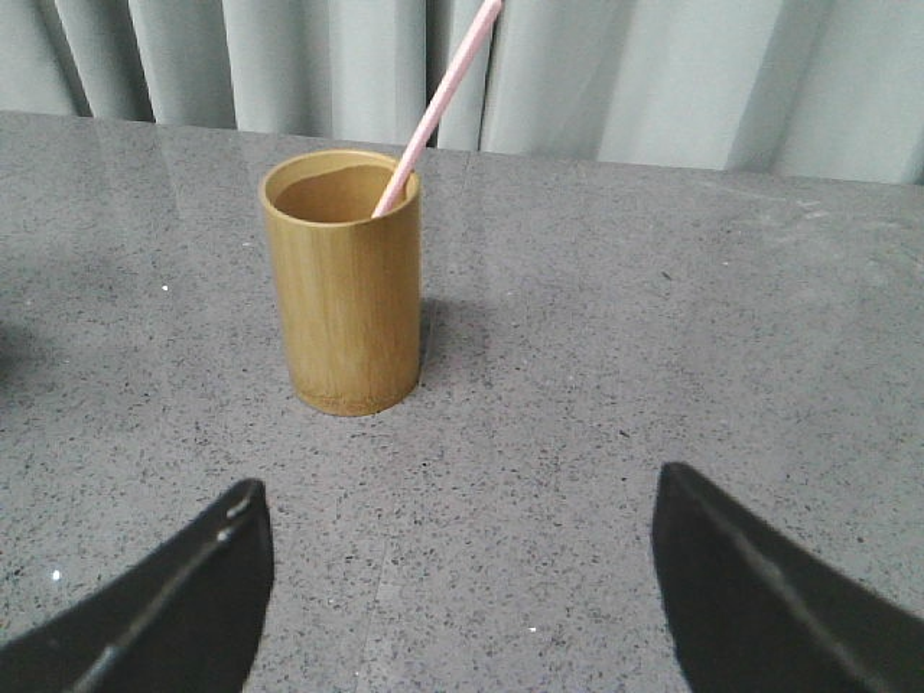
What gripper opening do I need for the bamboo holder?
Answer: 75 mm
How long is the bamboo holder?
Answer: 147 mm
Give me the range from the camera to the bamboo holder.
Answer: 348 mm
